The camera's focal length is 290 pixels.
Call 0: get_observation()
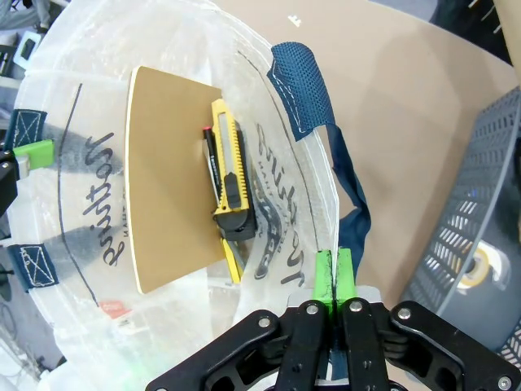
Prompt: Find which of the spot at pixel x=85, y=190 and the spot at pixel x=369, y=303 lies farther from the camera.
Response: The spot at pixel x=85, y=190

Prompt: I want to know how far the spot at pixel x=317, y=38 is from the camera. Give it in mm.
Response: Approx. 354 mm

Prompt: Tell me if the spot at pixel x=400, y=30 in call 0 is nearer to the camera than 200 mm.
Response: No

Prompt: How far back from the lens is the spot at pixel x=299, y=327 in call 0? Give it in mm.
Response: Approx. 88 mm

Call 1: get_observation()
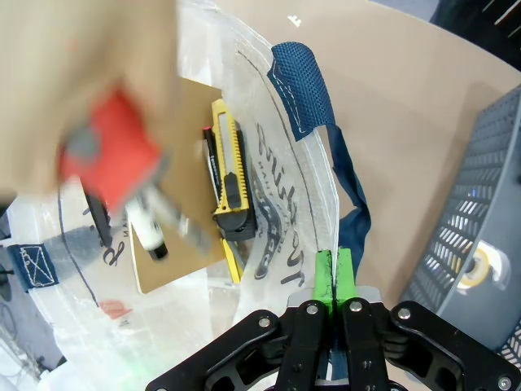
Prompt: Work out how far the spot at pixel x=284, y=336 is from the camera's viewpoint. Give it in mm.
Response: Approx. 96 mm

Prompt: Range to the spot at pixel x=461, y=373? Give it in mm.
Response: Approx. 60 mm

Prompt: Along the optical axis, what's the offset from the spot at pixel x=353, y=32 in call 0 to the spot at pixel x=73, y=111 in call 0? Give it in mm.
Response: Approx. -134 mm

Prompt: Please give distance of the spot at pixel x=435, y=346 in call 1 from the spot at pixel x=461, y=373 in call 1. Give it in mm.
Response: Approx. 15 mm

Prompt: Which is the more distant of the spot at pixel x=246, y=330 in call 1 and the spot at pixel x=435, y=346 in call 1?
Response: The spot at pixel x=246, y=330 in call 1

